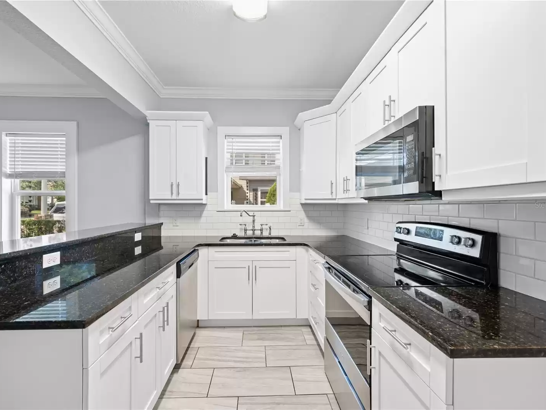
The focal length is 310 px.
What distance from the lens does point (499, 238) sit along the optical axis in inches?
60.3

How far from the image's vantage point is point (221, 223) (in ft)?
12.4

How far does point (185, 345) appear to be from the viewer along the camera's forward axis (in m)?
2.54

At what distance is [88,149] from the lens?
3640mm

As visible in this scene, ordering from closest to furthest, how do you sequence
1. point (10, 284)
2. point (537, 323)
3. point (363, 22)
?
point (537, 323) → point (10, 284) → point (363, 22)

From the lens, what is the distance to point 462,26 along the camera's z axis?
1.24m

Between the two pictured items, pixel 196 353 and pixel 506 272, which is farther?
pixel 196 353

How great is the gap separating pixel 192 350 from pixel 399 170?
225 centimetres

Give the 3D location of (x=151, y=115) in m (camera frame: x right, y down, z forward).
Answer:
(-1.32, -0.96, 3.34)

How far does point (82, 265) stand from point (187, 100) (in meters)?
2.58

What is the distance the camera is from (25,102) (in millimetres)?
3565

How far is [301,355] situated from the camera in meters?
2.66

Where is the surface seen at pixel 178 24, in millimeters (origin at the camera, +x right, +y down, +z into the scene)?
(-734, -1394, 2398)

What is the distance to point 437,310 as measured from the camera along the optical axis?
1.19m

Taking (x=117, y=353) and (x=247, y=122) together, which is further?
(x=247, y=122)

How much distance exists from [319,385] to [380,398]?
3.21ft

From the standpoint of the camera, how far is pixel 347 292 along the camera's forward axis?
177 centimetres

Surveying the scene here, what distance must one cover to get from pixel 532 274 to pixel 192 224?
10.3ft

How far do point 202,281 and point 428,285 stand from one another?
2.20m

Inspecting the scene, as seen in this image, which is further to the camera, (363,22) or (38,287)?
(363,22)

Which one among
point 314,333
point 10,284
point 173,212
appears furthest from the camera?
point 173,212

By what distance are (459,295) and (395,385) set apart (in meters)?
0.47

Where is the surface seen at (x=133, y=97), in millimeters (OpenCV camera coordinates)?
(-1367, -1054, 3018)
